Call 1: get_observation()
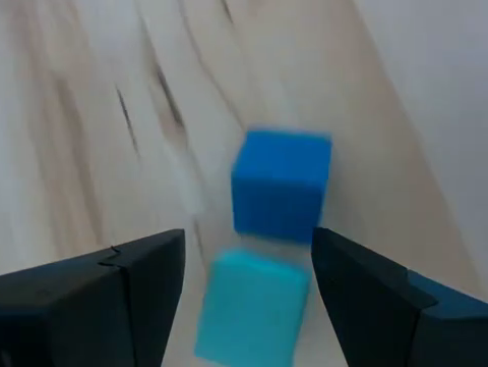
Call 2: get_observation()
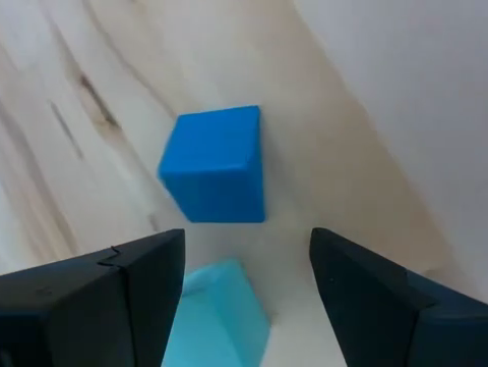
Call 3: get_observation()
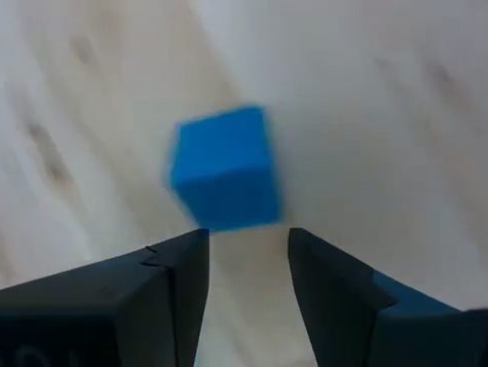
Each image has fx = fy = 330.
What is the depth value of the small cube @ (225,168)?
Somewhere near 9.5 cm.

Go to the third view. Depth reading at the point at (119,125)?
It's roughly 12.5 cm from the lens.

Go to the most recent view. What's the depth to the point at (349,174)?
About 10.8 cm from the camera.

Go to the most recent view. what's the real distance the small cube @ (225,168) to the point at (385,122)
5.2 cm

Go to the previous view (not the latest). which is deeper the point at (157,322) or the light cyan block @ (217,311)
Farther: the light cyan block @ (217,311)

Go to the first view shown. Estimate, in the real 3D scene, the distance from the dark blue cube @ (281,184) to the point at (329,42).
About 6.1 cm.

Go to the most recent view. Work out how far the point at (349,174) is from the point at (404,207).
Looks like 1.9 cm.

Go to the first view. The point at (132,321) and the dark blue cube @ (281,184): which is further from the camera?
The dark blue cube @ (281,184) sits farther back.

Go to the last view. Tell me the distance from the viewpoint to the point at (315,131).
Depth: 11.0 cm.

